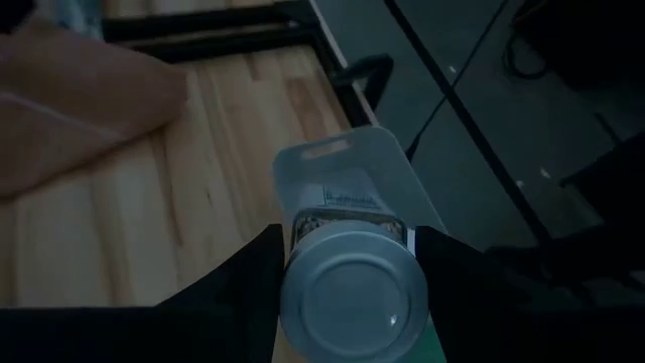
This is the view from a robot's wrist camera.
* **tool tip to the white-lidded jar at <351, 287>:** 2.2 cm
